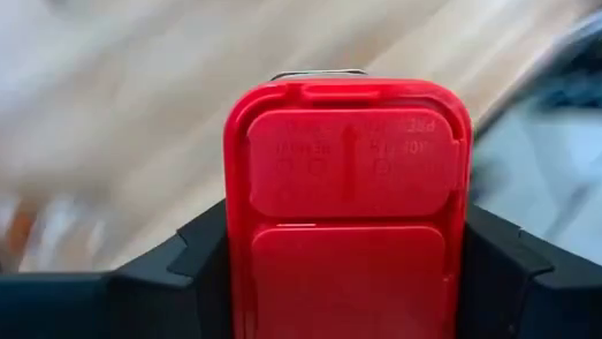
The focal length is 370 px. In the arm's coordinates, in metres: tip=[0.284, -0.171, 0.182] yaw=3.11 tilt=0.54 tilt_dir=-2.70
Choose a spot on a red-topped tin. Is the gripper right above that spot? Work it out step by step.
Red-topped tin: at (347, 206)
Where the gripper would land: (191, 135)
Error right in the image ≈ -0.018 m, after correcting for the viewing angle (in raw pixels, the point is right of the landing spot)
Error up in the image ≈ 0.009 m, after correcting for the viewing angle (in raw pixels, the point is below the landing spot)
Image right, in the arm's axes = (cos(yaw), sin(yaw)) = (cos(3.11), sin(3.11)) = (-1.000, 0.032)
Image up, in the arm's axes = (-sin(yaw), cos(yaw)) = (-0.032, -1.000)
Move = error right * image right + error up * image up = -0.018 * (-1.000, 0.032) + 0.009 * (-0.032, -1.000) = (0.018, -0.010) m
Goal = tip + move = (0.284, -0.171) + (0.018, -0.010) = (0.302, -0.181) m
Distance to move = sqrt(0.018^2 + (-0.010)^2) = 0.021 m
Lined up (within 0.02 m)? 0.021 >= 0.02, so no
